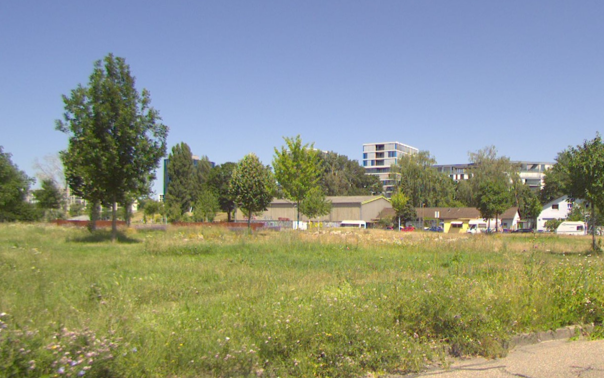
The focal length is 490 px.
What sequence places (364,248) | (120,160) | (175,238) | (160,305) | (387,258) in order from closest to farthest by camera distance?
(160,305) → (387,258) → (364,248) → (175,238) → (120,160)

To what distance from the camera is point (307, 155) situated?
33.8 m

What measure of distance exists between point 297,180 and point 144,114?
9.84 metres

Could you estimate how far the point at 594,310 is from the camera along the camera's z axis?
6.83m

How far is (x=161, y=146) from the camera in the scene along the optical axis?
2897 cm

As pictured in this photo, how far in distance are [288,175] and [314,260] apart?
18906 mm

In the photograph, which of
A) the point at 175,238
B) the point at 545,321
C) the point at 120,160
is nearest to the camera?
the point at 545,321

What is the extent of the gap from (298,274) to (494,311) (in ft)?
19.7

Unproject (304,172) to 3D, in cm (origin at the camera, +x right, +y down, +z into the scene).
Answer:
(27, -102, 3324)

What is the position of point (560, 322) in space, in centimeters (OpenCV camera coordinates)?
(380, 188, 673)

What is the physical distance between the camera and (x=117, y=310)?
6952 mm

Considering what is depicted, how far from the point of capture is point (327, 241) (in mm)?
21234

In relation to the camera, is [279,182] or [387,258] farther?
[279,182]

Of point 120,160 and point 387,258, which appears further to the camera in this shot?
point 120,160

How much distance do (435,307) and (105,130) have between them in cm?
2354

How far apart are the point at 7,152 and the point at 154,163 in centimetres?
2933

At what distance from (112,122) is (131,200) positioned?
2865 centimetres

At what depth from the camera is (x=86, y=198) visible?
40215mm

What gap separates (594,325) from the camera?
6.60m

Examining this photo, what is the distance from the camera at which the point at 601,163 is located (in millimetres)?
20446

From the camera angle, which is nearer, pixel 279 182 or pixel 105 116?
pixel 105 116

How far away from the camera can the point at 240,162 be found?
162ft

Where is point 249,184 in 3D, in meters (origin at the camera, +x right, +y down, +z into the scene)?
(-4.92, -0.38, 48.60)
